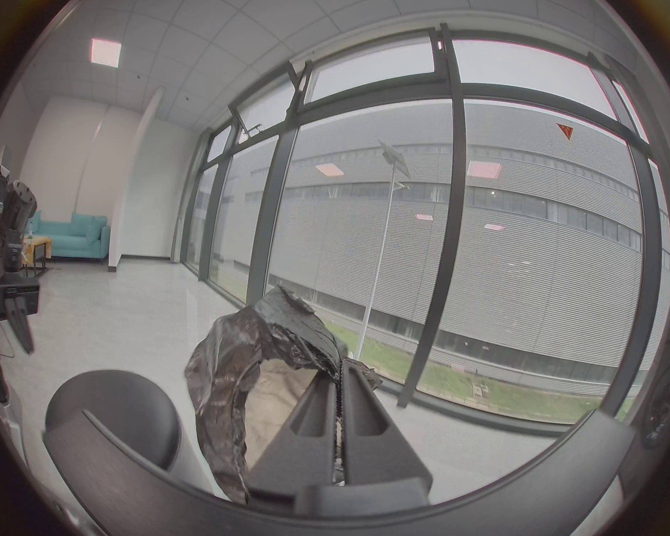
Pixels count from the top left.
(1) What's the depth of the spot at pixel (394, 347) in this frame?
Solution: 1.05 m
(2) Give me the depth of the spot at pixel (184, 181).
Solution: 2.88 m
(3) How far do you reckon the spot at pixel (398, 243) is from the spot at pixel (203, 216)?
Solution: 3.01 m
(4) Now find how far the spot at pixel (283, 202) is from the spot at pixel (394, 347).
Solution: 1.47 m
